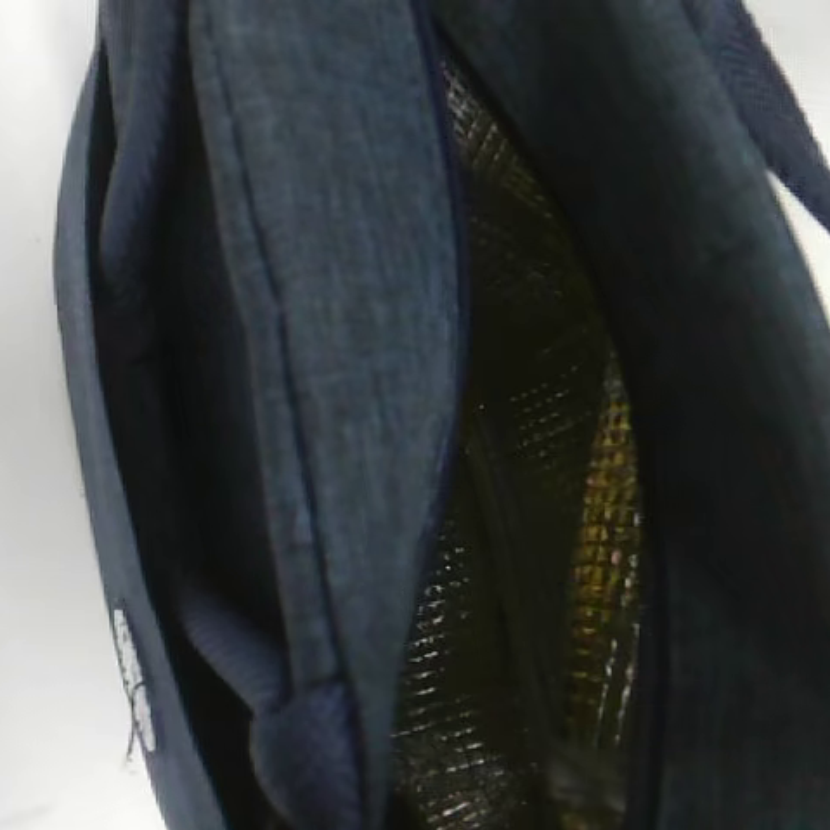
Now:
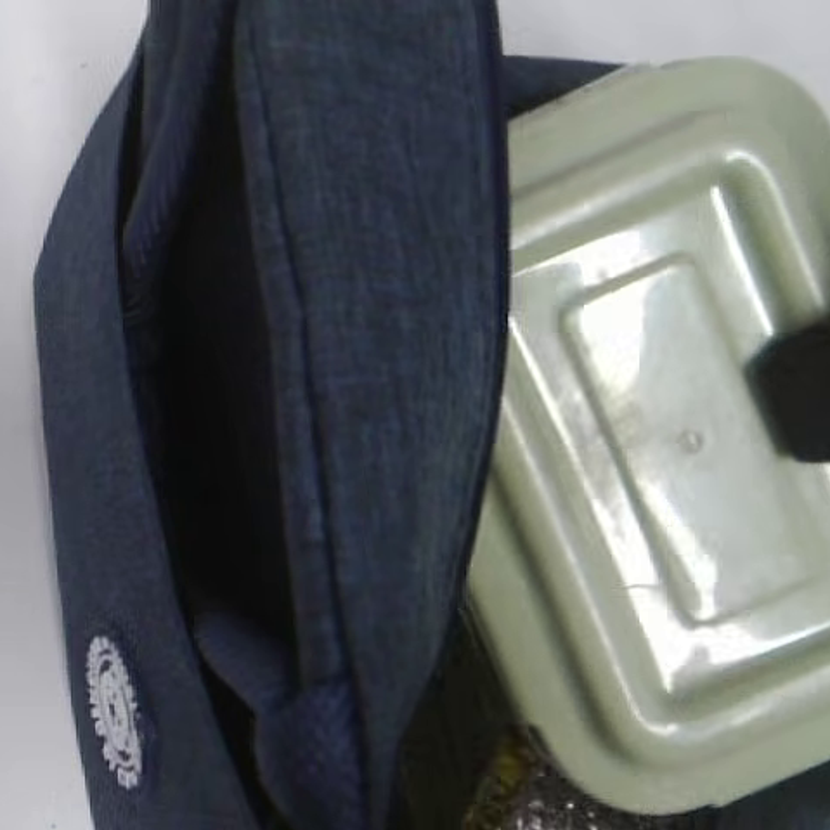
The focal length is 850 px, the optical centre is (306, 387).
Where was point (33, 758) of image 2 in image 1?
[102, 695]
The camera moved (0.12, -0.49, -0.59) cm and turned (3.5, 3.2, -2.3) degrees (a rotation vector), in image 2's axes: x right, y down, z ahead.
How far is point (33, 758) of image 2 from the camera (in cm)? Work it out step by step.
In image 1: (102, 695)
Lens distortion: small
Corrected for the turn = (102, 695) rotated by (-3.5, -3.2, 2.3) degrees = (32, 751)
Shift in y = 751 − 758 = -7 px, too small to triangulate
Depth ≈ 30.9 cm
